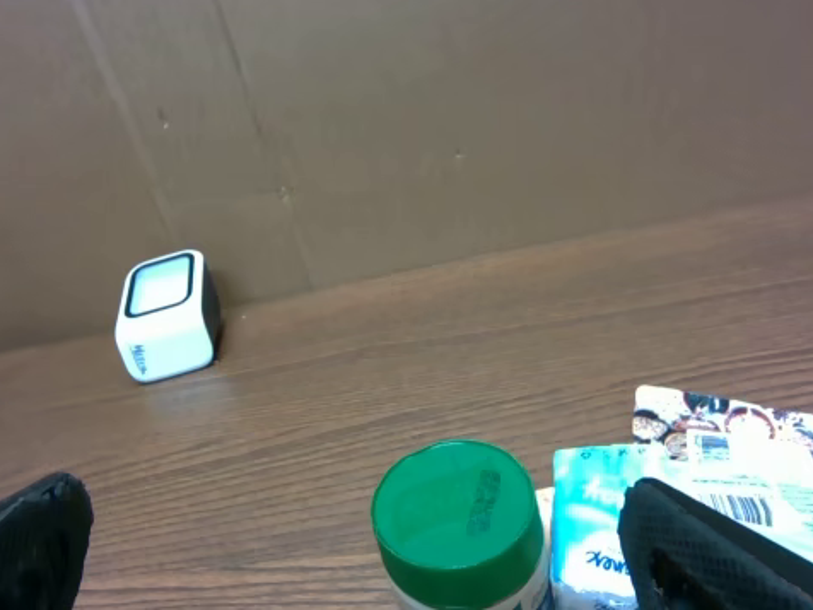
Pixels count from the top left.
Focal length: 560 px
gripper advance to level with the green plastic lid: 8.3 centimeters
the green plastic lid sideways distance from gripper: Right 3.7 centimeters
